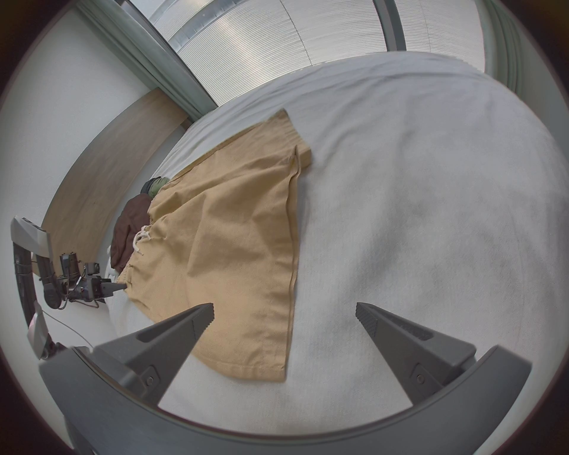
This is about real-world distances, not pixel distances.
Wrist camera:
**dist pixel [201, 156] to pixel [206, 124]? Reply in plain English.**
About 54.2 centimeters apart.

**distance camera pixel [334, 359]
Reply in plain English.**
It's 9.2 centimeters away.

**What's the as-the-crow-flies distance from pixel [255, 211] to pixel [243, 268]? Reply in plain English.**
Roughly 6.3 centimeters.

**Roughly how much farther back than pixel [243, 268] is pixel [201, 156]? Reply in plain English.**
About 22.5 centimeters.

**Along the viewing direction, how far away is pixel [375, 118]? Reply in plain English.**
I'd say 18.9 centimeters.

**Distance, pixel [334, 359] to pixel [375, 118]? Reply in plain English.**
Around 31.0 centimeters.

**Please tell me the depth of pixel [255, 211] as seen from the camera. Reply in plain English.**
16.8 centimeters.

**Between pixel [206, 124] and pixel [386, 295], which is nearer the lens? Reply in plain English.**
Pixel [386, 295] is closer.

